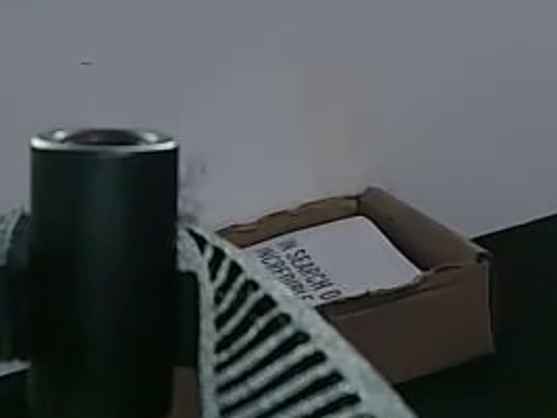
[request] Which of the dark sleeve at pixel column 102, row 196 or the point at column 300, row 57 is the shorter distance from the camera?
[reply] dark sleeve at pixel column 102, row 196
[request] What's the distance from my viewpoint to the point at column 219, row 394? Report lengths in m. Number only.
[reply] 0.103
[request] Is the distance from the camera to the point at column 499, row 90 greater than the distance to the point at column 134, row 321?
[reply] Yes
[request] Work out how much farther the point at column 522, row 82 lies from the camera than the point at column 551, row 377 does. Report lengths in m. Number only.
[reply] 0.116
[request] Depth estimate for the point at column 479, row 179, please. Report lengths in m. Number only.
[reply] 0.597
